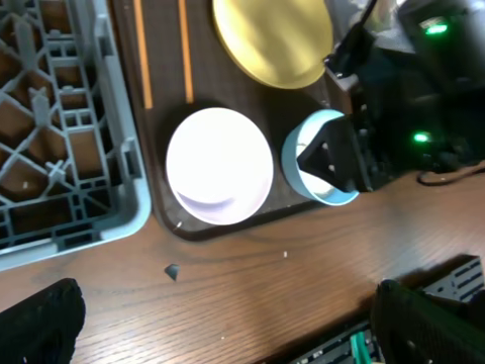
1. If this photo were printed mirror-reversed across a two-page spread, which page would the thin wooden chopstick at x=146, y=89 be on, left or right?
Right
2. To drag the thin wooden chopstick at x=146, y=89 away from the centre of the photo, which way should it be pulled, left or right?
Left
